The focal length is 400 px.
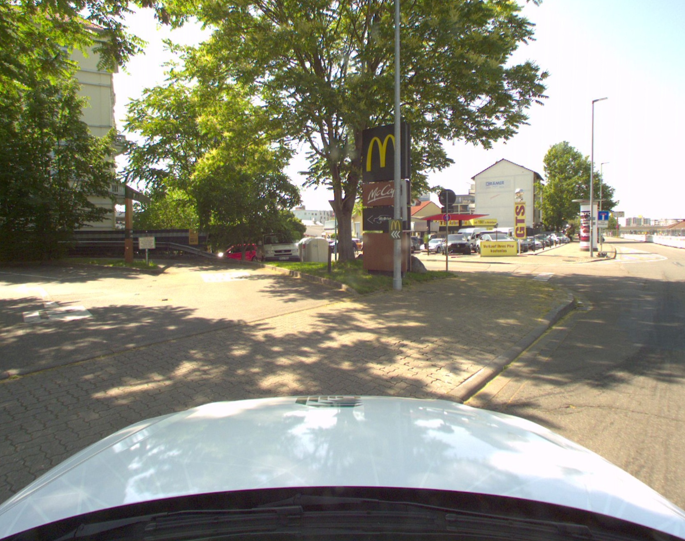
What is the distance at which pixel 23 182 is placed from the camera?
14.9 metres

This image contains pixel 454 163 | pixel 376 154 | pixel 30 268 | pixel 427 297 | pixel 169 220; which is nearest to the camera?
pixel 427 297

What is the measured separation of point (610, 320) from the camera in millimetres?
7601

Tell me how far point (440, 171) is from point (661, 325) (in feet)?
24.6

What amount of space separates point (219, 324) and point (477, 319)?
426cm

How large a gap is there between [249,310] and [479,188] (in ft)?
249

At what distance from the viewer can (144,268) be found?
573 inches

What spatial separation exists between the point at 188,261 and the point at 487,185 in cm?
6797

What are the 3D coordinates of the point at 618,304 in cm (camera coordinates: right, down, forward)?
(608, 72, 921)

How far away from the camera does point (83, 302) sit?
8032mm

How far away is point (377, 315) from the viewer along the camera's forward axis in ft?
23.0

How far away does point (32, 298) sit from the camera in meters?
8.64

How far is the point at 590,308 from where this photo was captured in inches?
350

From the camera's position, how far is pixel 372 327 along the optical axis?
617 centimetres

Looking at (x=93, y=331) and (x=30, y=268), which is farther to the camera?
(x=30, y=268)

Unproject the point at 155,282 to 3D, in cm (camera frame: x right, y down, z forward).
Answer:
(-556, 34, 1156)

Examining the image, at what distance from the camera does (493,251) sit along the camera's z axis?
1116 inches

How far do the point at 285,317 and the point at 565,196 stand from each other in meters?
72.5

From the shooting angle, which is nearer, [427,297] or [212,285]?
[427,297]

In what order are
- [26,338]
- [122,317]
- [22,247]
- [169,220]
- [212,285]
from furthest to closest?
[169,220] > [22,247] > [212,285] > [122,317] > [26,338]

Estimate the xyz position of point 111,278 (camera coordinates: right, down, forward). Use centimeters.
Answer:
(-746, 25, 1249)

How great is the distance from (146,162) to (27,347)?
56.5 feet

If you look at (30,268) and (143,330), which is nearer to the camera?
(143,330)
